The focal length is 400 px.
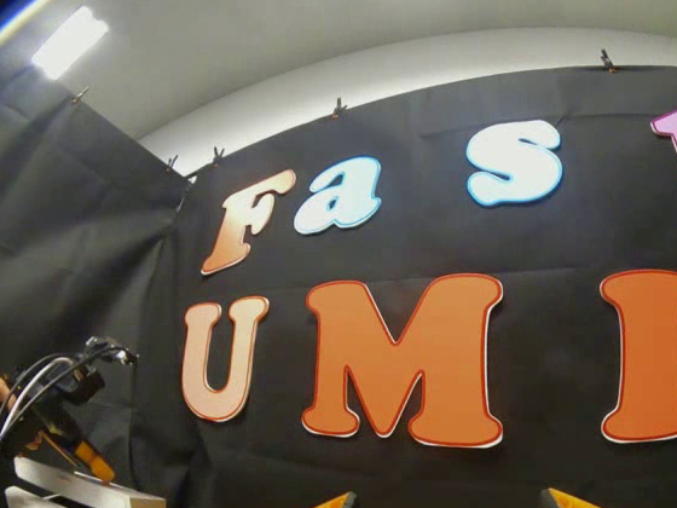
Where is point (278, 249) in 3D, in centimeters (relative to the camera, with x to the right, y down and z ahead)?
(-14.2, -1.4, 90.8)

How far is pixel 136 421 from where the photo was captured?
977 mm

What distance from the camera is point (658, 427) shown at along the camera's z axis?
0.37m

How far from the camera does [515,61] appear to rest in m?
1.05

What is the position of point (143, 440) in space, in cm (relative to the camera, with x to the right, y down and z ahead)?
(-63.7, 56.9, 93.8)

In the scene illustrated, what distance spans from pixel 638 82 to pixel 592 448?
103.3 cm

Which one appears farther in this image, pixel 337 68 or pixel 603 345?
pixel 337 68

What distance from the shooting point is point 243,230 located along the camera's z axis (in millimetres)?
1019

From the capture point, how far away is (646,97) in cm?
68.4

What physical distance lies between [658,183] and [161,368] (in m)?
1.30

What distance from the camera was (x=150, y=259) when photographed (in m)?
1.24

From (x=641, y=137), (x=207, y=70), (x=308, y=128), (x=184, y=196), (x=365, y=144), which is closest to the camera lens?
(x=641, y=137)

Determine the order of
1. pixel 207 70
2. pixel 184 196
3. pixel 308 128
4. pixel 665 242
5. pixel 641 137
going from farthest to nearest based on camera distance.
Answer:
1. pixel 207 70
2. pixel 184 196
3. pixel 308 128
4. pixel 641 137
5. pixel 665 242

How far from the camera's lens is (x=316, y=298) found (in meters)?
0.75

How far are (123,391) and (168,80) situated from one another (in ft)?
5.48

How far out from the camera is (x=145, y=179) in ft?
4.31

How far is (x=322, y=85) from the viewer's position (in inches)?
55.40

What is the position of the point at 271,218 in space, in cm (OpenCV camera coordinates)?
(-17.5, -10.7, 99.0)

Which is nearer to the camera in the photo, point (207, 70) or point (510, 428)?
point (510, 428)

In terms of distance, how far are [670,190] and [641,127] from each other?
0.22 m

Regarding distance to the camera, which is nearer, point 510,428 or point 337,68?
point 510,428

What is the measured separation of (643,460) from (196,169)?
1733 mm

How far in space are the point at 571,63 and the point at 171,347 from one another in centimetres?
152.6
